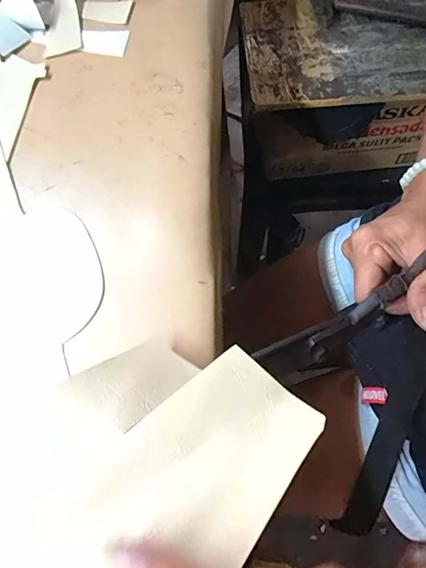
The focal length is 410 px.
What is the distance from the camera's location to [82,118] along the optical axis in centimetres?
34.4

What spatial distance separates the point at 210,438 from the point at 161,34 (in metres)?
0.364

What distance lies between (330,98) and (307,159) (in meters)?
0.167

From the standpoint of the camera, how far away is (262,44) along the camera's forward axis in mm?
576

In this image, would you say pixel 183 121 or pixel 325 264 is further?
pixel 325 264

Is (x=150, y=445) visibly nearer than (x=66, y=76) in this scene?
Yes

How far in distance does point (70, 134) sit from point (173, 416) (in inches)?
10.13

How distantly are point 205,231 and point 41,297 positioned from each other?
0.387ft

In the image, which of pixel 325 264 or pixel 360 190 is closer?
pixel 325 264

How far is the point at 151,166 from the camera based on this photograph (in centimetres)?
31.4

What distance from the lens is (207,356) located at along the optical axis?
0.258 meters

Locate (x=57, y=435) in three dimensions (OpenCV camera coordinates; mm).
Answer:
(-63, 60, 186)

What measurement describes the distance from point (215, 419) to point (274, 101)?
45.6cm

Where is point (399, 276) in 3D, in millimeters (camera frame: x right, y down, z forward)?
(117, -5, 252)

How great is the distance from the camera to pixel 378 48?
552mm

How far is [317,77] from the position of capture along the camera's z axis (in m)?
0.533

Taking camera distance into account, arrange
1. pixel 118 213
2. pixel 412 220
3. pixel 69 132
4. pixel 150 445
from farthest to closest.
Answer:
pixel 69 132, pixel 118 213, pixel 412 220, pixel 150 445

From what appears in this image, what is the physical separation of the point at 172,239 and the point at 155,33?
0.771 feet

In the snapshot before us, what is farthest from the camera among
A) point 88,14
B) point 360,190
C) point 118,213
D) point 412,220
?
point 360,190

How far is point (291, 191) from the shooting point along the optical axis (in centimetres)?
75.8

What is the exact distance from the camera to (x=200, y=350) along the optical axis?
0.848 feet

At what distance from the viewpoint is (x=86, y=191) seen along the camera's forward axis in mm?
312

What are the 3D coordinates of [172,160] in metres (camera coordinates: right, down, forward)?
(-0.032, -0.098, 0.313)
